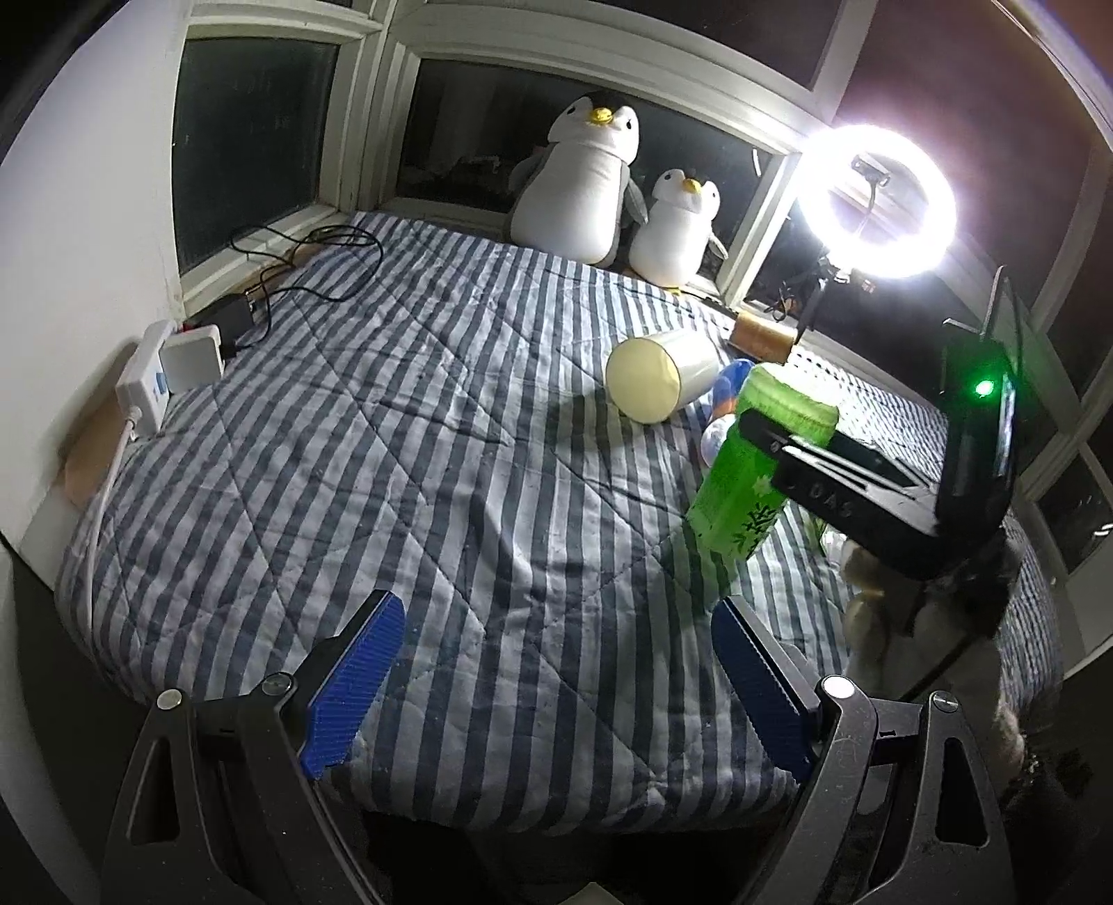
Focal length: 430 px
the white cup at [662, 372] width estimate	6.5 cm
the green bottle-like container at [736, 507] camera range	23.7 cm
